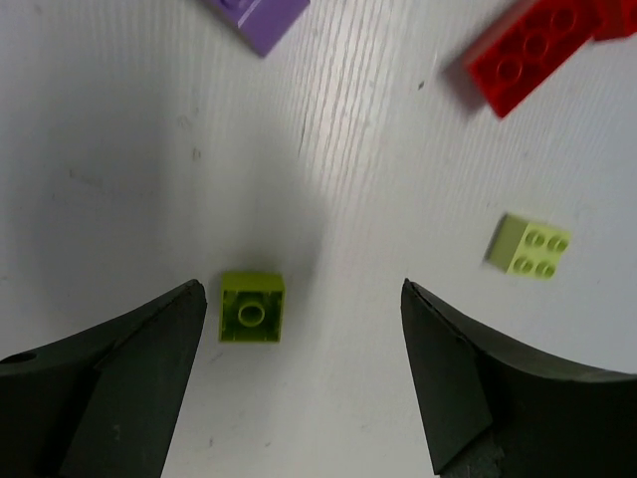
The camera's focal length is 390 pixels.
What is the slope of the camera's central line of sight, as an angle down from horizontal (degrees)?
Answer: 67°.
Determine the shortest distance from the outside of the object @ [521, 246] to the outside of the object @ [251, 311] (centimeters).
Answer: 12.5cm.
